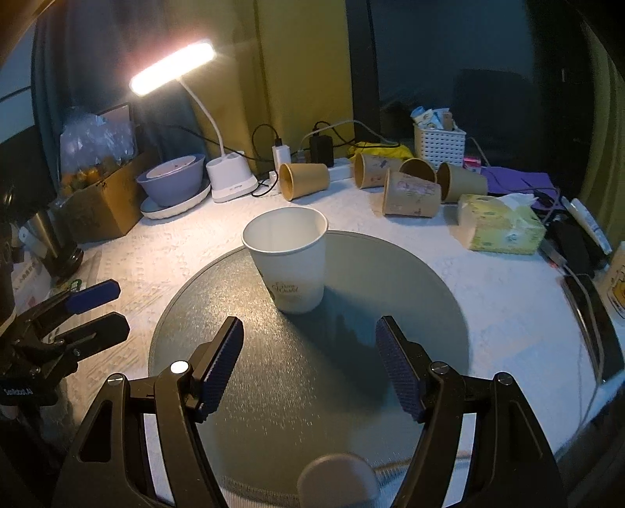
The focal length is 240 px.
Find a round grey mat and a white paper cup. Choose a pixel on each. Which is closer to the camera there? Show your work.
Round grey mat: at (410, 289), depth ≈ 23.0 cm
White paper cup: at (289, 260), depth ≈ 17.4 cm
Comparison: 17.4 < 23.0
Closer to the camera: white paper cup
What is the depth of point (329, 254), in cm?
29.0
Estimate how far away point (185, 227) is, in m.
0.393
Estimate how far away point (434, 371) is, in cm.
6.9
